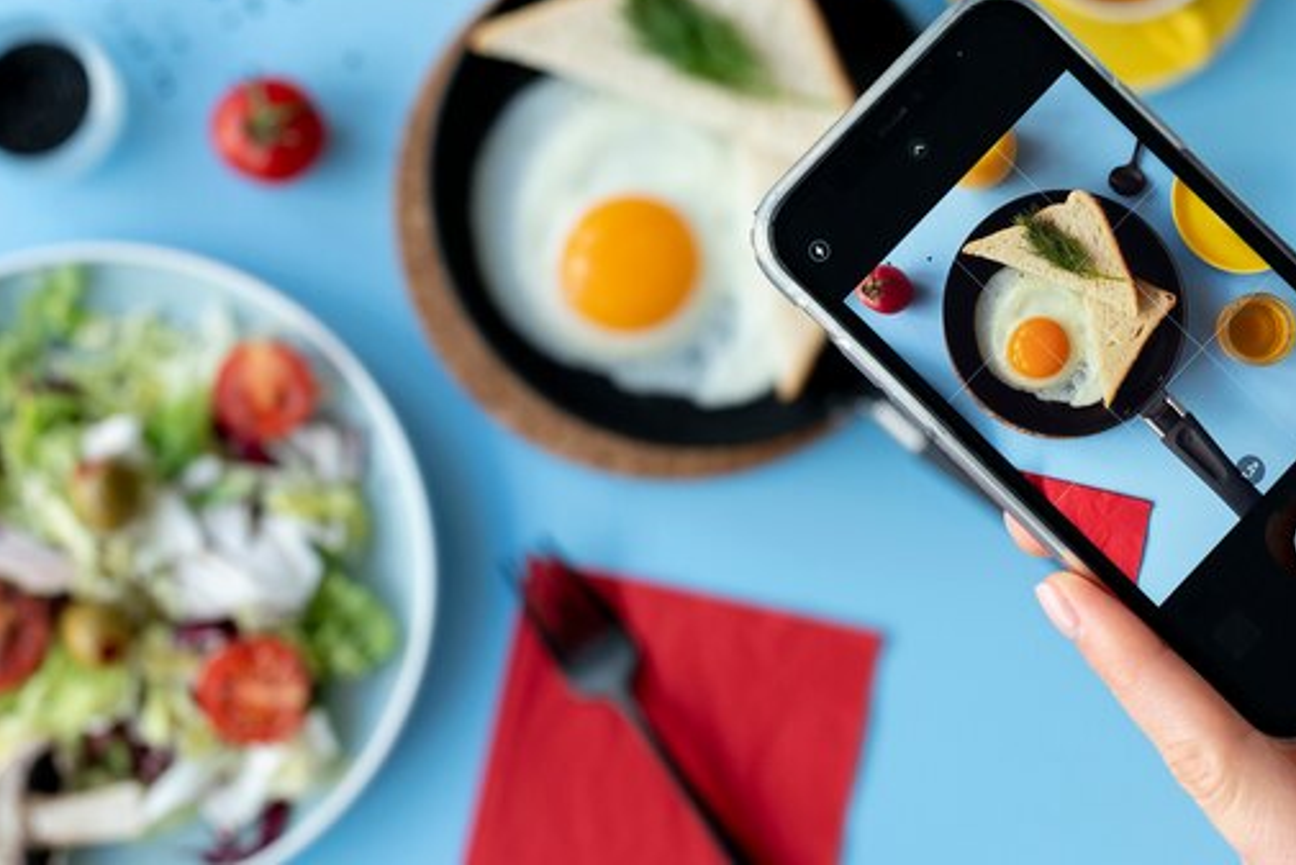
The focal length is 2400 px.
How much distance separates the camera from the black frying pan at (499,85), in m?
about 0.750 m
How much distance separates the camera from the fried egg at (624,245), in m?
about 0.749 m
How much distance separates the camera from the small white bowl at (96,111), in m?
about 0.755 m
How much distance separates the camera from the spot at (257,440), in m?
about 0.741 m
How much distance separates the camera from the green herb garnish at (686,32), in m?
about 0.752 m
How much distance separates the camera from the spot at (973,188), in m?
about 0.580 m
